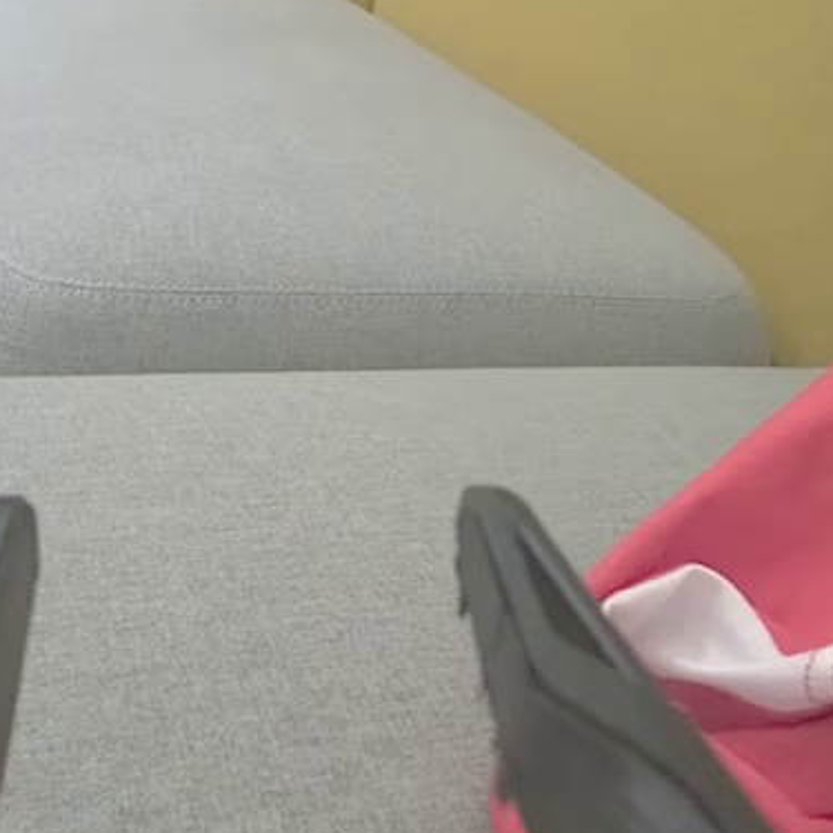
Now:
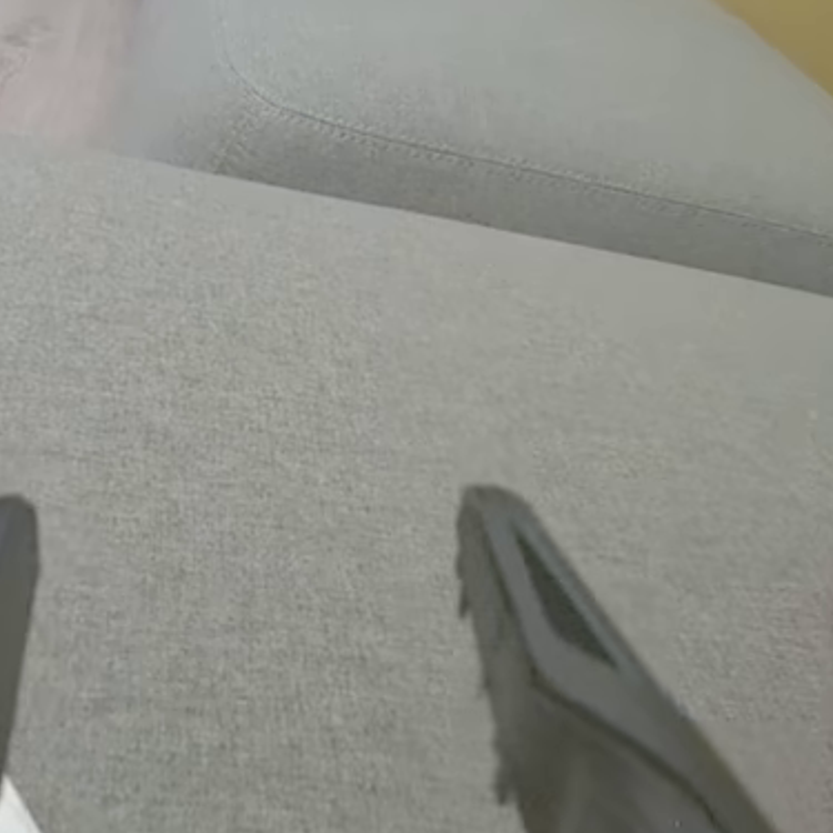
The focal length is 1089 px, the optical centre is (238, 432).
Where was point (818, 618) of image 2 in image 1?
hidden
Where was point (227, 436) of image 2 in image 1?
out of view
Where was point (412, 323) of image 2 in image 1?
[121, 517]
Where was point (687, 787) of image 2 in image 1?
on the gripper
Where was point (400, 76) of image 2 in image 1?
[154, 228]
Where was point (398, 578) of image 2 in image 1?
[80, 823]
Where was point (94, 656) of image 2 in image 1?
out of view
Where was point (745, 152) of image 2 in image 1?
[500, 232]
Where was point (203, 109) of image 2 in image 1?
out of view
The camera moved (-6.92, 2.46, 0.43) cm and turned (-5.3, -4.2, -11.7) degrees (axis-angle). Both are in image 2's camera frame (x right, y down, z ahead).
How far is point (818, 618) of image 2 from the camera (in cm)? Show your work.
In image 1: hidden, so can't triangulate
Depth by eye ≈ 27.3 cm
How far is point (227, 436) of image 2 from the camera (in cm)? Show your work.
In image 1: out of view, so can't triangulate
Depth by eye ≈ 27.7 cm
